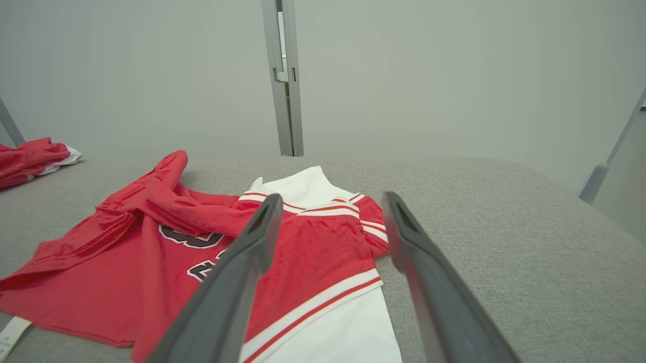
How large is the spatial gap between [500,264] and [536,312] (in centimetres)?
5.0

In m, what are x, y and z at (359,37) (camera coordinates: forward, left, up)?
(0.632, -0.096, 0.366)

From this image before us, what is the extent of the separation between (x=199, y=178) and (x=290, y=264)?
26.6cm

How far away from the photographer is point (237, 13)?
0.623 metres

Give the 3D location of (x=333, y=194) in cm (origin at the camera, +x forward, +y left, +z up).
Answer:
(34.0, -1.6, -1.9)

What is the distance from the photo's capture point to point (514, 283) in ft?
0.745

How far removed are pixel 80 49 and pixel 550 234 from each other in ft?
3.769

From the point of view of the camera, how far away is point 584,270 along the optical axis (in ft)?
0.782

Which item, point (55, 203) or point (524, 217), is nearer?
point (524, 217)

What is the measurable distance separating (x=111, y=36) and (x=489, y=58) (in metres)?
1.024

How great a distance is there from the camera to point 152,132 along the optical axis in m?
0.807

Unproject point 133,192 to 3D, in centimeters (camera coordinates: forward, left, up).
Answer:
(33.9, 26.0, -1.7)

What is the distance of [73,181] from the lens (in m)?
0.420

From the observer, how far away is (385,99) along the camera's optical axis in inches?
27.53

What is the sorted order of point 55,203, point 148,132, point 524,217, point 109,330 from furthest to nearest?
point 148,132 > point 55,203 > point 524,217 > point 109,330

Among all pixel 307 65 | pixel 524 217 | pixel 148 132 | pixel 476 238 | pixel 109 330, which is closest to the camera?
pixel 109 330

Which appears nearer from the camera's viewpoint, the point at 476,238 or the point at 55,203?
the point at 476,238

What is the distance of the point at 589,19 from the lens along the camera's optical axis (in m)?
0.560

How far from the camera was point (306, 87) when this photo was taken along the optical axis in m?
0.706

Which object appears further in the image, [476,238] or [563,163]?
[563,163]

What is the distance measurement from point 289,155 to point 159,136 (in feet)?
1.418

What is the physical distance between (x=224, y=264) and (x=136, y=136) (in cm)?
97.0

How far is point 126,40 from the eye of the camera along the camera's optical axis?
67.2 cm
